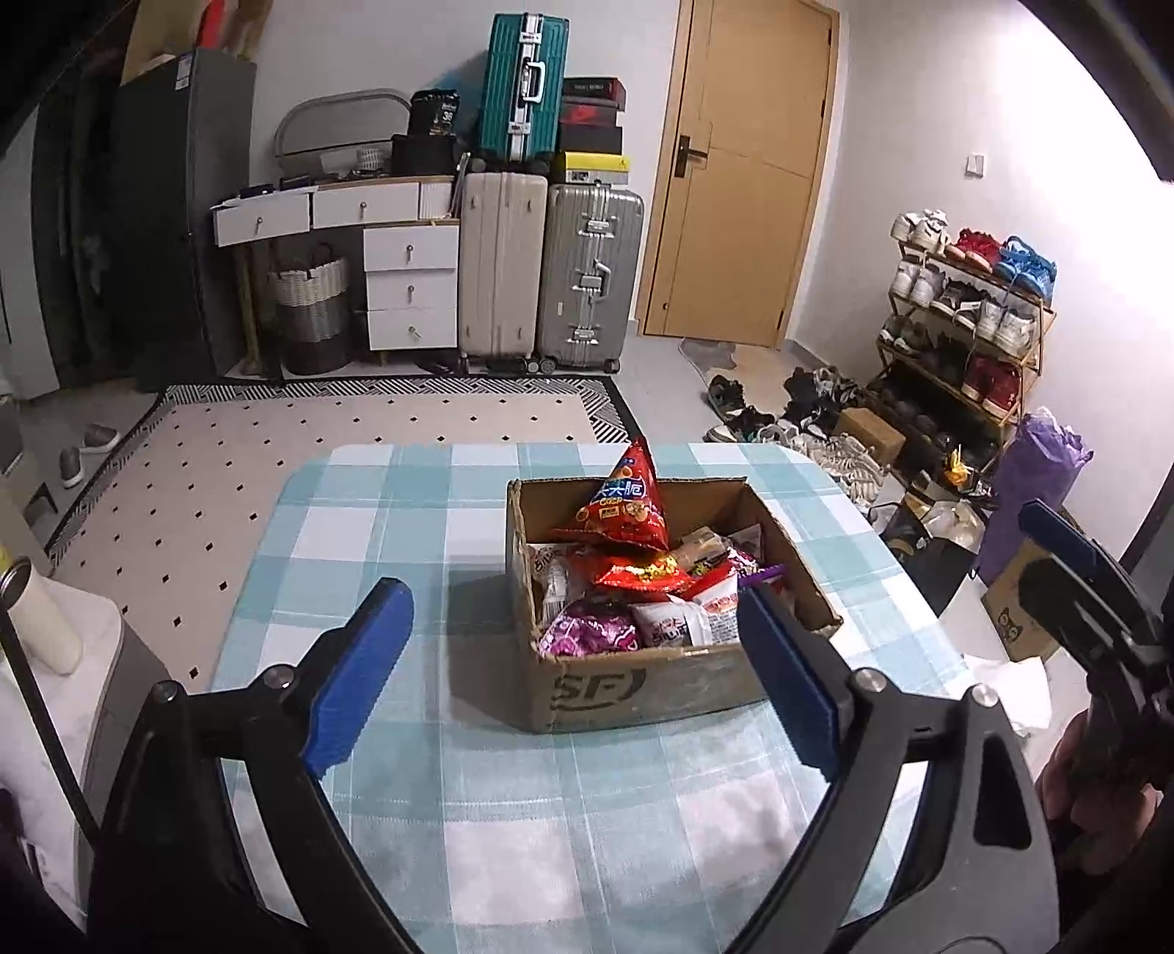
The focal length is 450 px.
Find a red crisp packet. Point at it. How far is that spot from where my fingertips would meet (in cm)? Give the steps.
Where the fingertips would meet: at (575, 577), depth ≈ 13.1 cm
Red crisp packet: at (625, 511), depth ≈ 29.6 cm
Forward = object depth − fingertip depth = 29.6 − 13.1 = 16.5 cm
Right of the fingertips ≈ 3.3 cm
Down from the fingertips ≈ -0.1 cm
Straight-line distance = √(forward² + right² + down²) = √(16.5² + 3.3² + (-0.1)²) = 16.8 cm
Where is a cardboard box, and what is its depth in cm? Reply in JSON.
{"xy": [858, 422], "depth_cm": 142.5}
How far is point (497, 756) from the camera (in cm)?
25.4
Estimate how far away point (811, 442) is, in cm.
147.5
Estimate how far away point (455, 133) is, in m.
1.320
